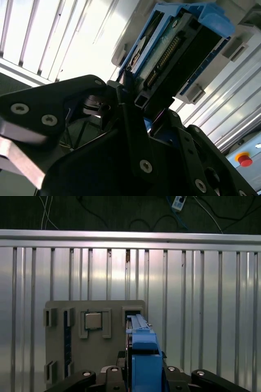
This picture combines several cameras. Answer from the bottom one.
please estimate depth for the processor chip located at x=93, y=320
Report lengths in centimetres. That's 32.6 centimetres.
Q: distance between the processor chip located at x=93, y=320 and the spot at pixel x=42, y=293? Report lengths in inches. Just about 4.9 inches.
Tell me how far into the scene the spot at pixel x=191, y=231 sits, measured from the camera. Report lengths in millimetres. It's roughly 1199 millimetres from the lens.
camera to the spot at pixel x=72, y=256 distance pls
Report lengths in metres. Depth: 0.349 metres.
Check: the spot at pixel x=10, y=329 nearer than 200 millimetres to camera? no
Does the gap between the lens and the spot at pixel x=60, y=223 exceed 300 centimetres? no
